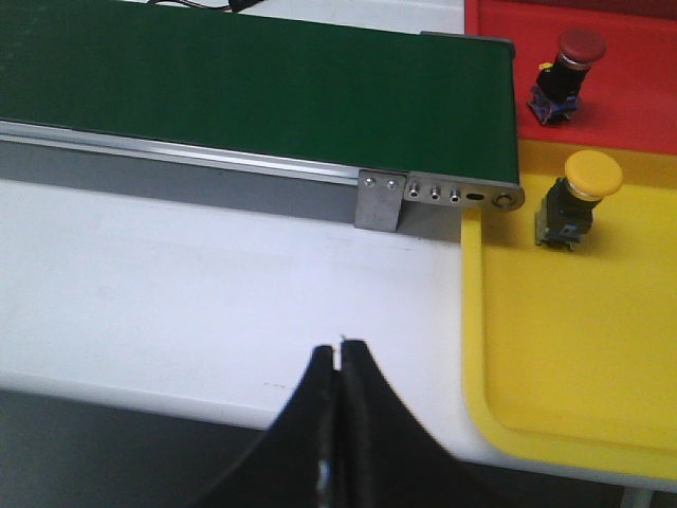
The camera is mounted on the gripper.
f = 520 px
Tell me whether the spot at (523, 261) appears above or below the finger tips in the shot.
above
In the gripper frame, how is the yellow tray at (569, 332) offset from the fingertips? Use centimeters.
15.8 right, 11.6 down and 22.3 forward
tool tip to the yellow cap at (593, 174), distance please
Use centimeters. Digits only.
29.4
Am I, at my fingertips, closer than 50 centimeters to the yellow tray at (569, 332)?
yes
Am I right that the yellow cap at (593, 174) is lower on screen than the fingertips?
no
